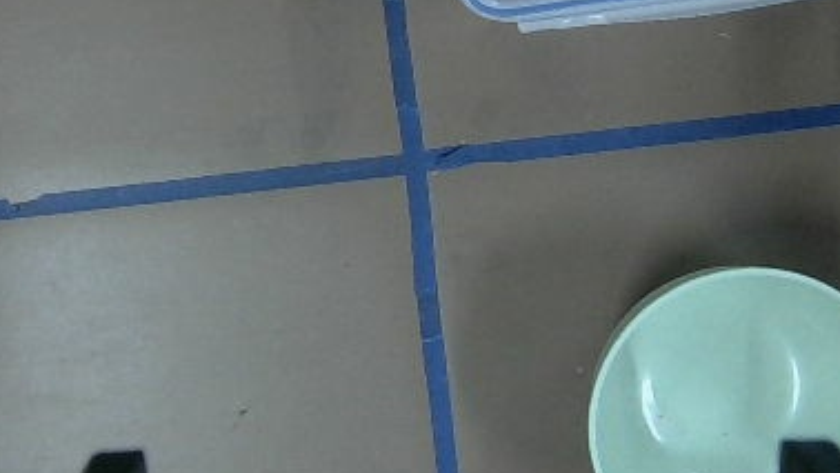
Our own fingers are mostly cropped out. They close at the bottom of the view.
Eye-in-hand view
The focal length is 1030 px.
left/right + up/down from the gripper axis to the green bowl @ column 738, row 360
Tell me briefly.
Go 15 centimetres right and 10 centimetres down.

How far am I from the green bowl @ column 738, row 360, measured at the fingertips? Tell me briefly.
Around 36 centimetres, I'd say.

